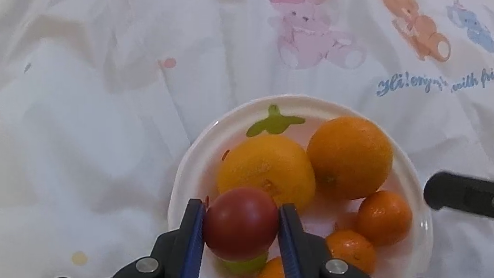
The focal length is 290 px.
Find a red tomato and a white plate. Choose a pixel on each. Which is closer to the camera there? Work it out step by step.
Red tomato: pixel (241, 222), depth ~ 10.5 cm
White plate: pixel (422, 226), depth ~ 19.3 cm
Compare the depths: 10.5 < 19.3
Closer to the camera: red tomato
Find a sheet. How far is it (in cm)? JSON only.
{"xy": [124, 30], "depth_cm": 25.7}
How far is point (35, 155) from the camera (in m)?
0.179
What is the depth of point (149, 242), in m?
0.178
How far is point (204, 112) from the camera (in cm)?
23.1
